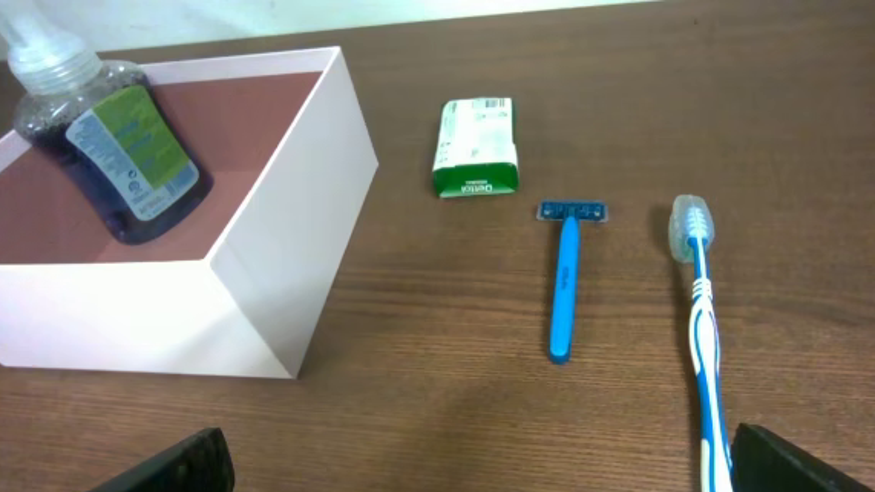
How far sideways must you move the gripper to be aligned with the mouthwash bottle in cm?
23.0 cm to the left
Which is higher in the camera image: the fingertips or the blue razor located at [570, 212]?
the blue razor located at [570, 212]
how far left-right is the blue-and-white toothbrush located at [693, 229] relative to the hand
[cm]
12.0 cm to the right
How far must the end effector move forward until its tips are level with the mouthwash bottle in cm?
23.5 cm
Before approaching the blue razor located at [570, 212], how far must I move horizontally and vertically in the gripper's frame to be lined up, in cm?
6.2 cm to the right / 2.3 cm down
